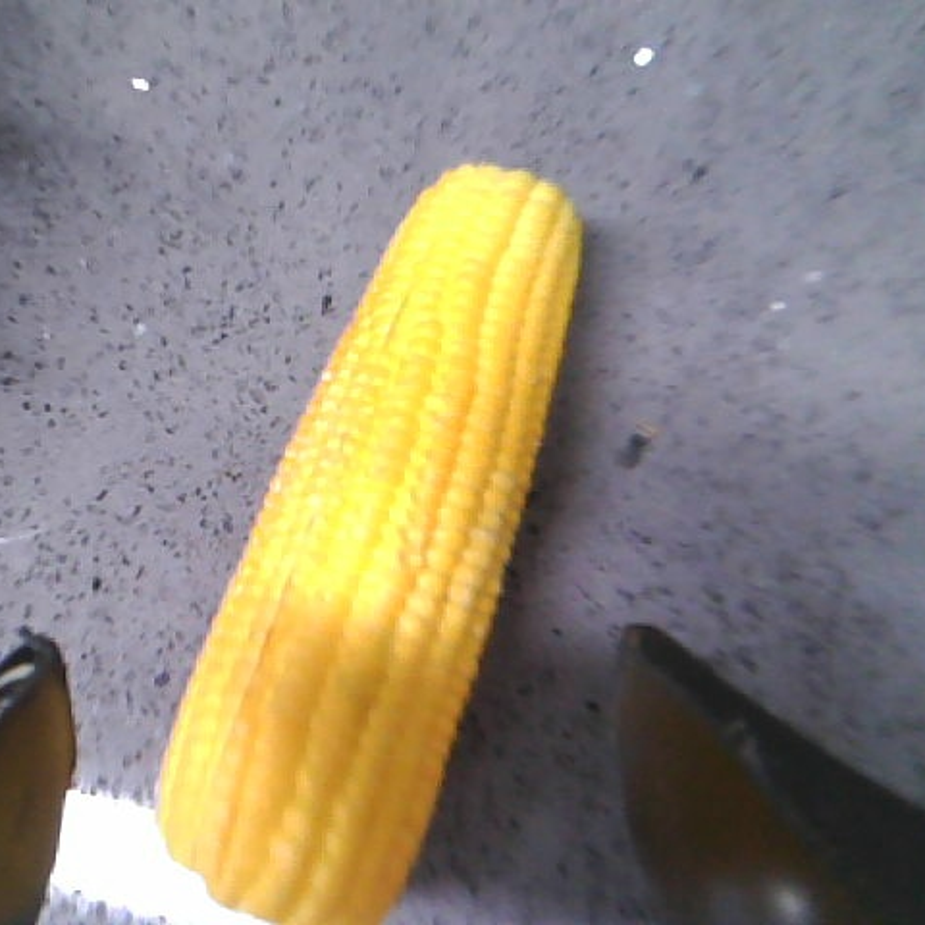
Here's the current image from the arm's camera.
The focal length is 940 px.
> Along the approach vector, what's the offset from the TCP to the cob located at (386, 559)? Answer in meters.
roughly 0.053 meters
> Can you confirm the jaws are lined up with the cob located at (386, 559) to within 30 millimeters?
yes
